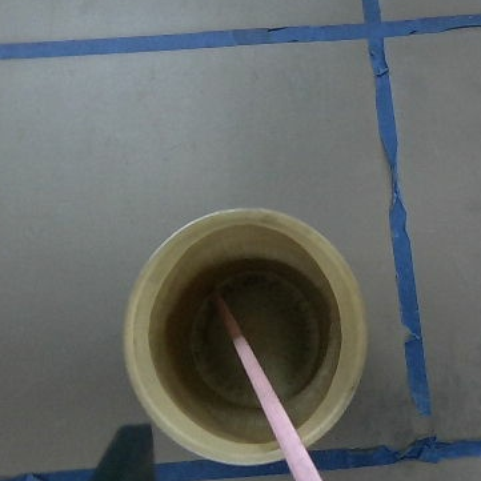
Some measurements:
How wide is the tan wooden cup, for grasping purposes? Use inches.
3.2

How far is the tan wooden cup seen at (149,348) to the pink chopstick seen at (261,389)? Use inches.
1.7

